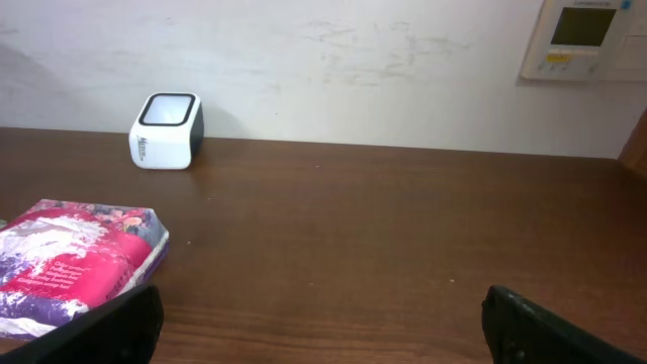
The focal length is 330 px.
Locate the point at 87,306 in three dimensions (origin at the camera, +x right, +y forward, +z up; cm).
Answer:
(-16.6, 23.1, -9.0)

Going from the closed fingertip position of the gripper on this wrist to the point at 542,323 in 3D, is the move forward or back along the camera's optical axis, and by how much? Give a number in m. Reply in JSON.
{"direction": "back", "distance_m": 0.024}

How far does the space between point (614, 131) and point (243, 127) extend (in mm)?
692

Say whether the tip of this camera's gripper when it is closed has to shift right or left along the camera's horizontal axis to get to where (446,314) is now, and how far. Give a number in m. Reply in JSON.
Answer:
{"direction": "right", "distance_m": 0.115}

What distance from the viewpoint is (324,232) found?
0.39 metres

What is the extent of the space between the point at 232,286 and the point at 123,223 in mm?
115

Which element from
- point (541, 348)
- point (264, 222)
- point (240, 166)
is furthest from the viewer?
point (240, 166)

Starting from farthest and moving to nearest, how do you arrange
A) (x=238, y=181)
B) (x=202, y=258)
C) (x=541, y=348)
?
(x=238, y=181) → (x=202, y=258) → (x=541, y=348)

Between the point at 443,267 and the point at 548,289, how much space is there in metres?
0.10

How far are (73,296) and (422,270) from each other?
30.6 centimetres

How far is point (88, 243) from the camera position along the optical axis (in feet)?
0.89

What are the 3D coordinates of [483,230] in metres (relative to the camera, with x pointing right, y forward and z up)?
(0.206, 0.412, -0.062)

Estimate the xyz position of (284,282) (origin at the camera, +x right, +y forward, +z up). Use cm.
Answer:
(-3.5, 32.2, -10.0)

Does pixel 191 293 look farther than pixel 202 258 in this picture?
No

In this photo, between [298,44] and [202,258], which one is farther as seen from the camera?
[298,44]

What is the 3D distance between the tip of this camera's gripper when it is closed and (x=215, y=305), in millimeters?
233

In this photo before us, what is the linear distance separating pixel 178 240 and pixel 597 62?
683mm

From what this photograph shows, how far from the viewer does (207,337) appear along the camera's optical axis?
0.875 feet

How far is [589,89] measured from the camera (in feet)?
1.85

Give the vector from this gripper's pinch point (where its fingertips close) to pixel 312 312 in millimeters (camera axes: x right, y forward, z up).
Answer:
(-7, 198, -83)

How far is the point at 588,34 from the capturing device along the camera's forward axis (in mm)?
506

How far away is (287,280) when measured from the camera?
1.062ft

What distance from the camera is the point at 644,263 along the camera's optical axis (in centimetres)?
37.4

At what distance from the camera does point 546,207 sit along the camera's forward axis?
1.530 feet

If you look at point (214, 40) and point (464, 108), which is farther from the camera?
point (464, 108)

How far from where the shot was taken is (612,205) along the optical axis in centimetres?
48.2

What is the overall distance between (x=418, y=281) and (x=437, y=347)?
71mm
